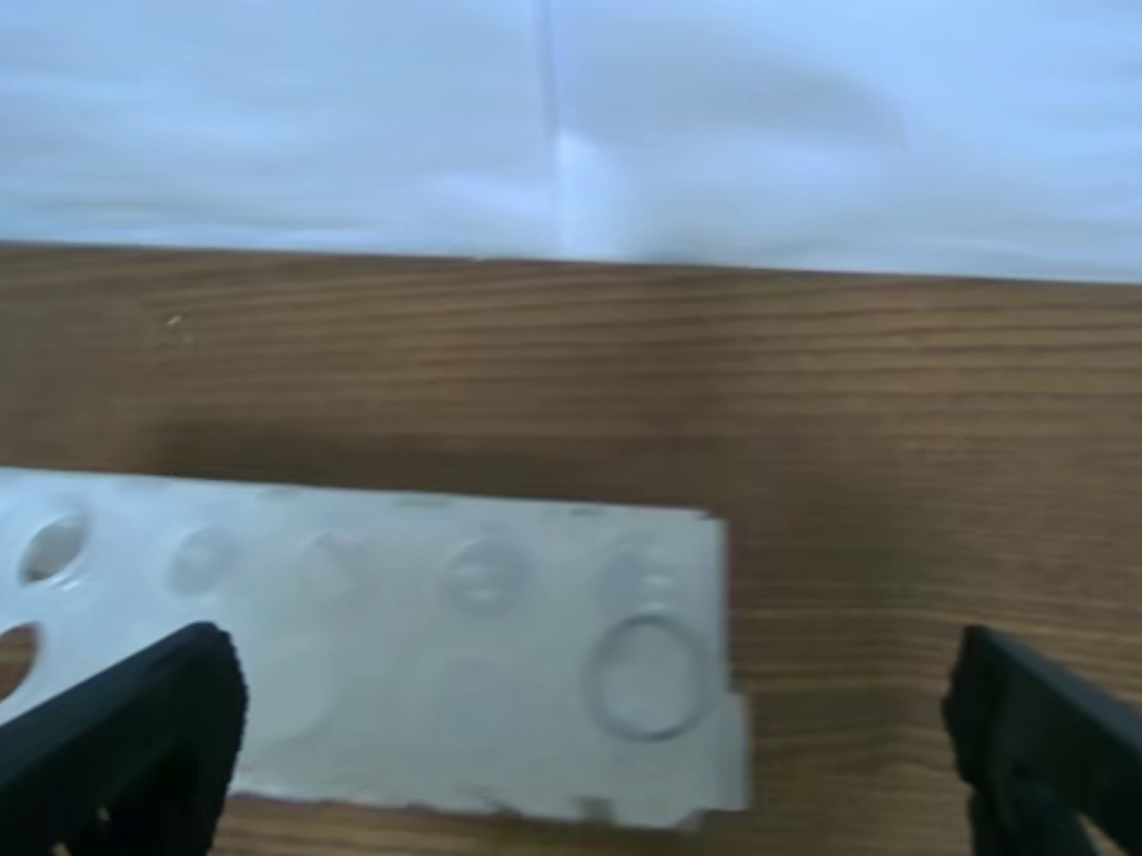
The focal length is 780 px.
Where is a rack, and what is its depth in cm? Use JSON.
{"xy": [289, 643], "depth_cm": 14.7}
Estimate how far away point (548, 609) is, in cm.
14.8
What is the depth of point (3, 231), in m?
0.321
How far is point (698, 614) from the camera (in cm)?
14.8
